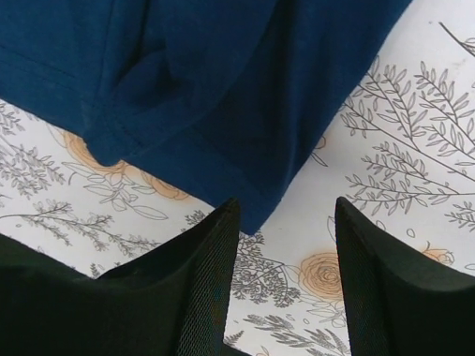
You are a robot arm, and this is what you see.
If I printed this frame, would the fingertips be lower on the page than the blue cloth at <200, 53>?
Yes

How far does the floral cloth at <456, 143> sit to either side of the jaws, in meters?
Right by 0.073 meters

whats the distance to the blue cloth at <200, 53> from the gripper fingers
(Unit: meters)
~0.066 meters

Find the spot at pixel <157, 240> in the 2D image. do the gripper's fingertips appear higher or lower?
Higher

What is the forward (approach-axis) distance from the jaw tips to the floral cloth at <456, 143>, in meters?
~0.024 meters

